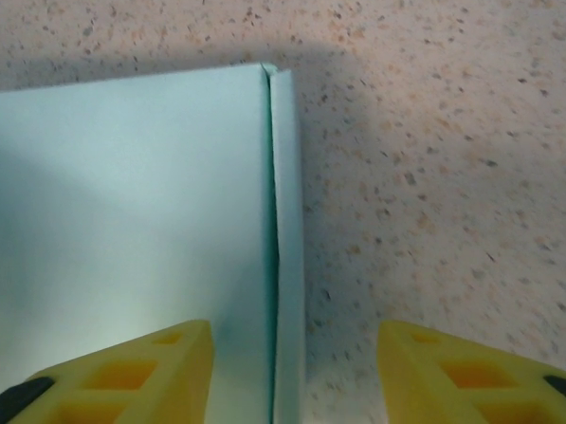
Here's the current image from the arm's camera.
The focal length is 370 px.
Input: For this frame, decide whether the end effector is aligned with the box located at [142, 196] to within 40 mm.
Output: No.
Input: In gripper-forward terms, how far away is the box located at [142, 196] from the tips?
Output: 30 mm along the approach axis.
